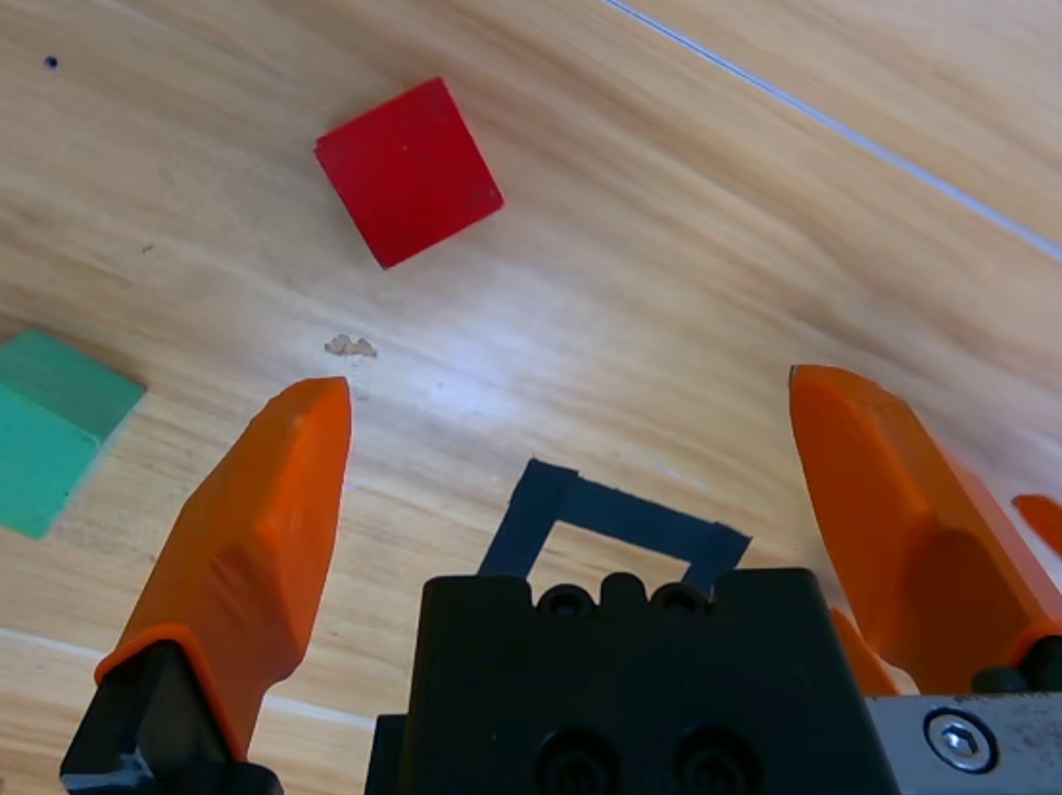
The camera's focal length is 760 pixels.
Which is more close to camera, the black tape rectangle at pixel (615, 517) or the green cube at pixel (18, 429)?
The green cube.
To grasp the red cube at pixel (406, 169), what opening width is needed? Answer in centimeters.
Approximately 3.9cm.
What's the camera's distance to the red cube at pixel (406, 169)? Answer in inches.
Approximately 8.2in.
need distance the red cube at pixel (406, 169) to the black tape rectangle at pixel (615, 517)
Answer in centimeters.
Approximately 16.2cm.
